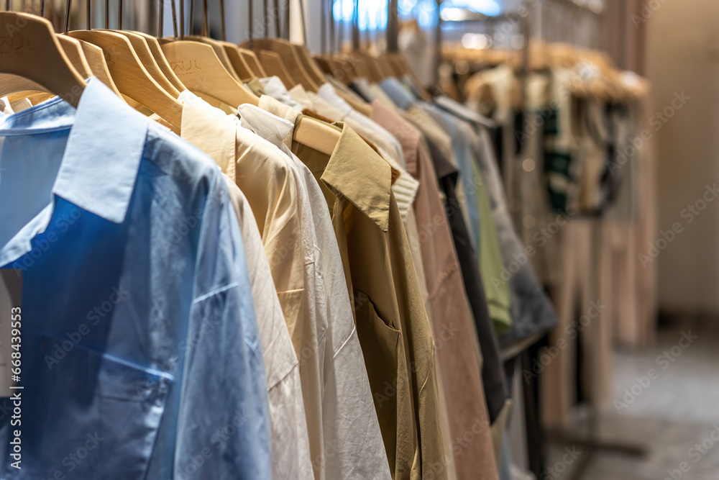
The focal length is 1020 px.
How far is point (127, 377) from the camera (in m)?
1.07
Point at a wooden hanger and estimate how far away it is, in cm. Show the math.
Position in the image: (133, 73)
Edge pixels: (90, 30), (179, 127)
Apparent size = √((179 - 90)² + (127 - 30)²) = 132 px
Real size ≈ 15.6 cm
Depth = focal length × real size / apparent size = 1020 × 15.6 / 132 = 120.5 cm
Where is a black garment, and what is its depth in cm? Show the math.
Position in the image: (472, 288)
Edge pixels: (427, 139), (496, 417)
Apparent size = √((496 - 427)² + (417 - 139)²) = 286 px
Real size ≈ 44.4 cm
Depth = focal length × real size / apparent size = 1020 × 44.4 / 286 = 158.3 cm
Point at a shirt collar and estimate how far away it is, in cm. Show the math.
Position in the image: (350, 168)
Edge pixels: (265, 95), (389, 207)
Apparent size = √((389 - 265)² + (207 - 95)²) = 167 px
Real size ≈ 20.2 cm
Depth = focal length × real size / apparent size = 1020 × 20.2 / 167 = 123.4 cm
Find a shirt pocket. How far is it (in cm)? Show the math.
Position in the image: (380, 365)
Edge pixels: (363, 293), (393, 463)
Apparent size = √((393 - 363)² + (463 - 293)²) = 173 px
Real size ≈ 22.3 cm
Depth = focal length × real size / apparent size = 1020 × 22.3 / 173 = 131.5 cm
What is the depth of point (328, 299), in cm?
120.3
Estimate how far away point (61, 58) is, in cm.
110.4
